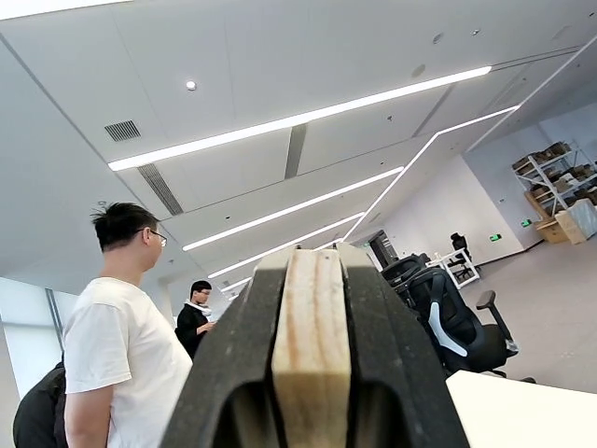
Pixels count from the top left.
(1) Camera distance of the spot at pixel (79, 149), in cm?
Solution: I'd estimate 208.5 cm.
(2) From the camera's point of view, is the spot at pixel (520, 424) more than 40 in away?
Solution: no
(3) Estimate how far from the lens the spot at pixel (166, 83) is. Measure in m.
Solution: I'd say 1.931 m.
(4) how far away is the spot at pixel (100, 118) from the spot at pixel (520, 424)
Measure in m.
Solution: Straight line: 2.585 m.
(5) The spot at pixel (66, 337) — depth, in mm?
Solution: Close to 764 mm.
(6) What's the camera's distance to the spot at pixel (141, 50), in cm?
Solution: About 168.9 cm.
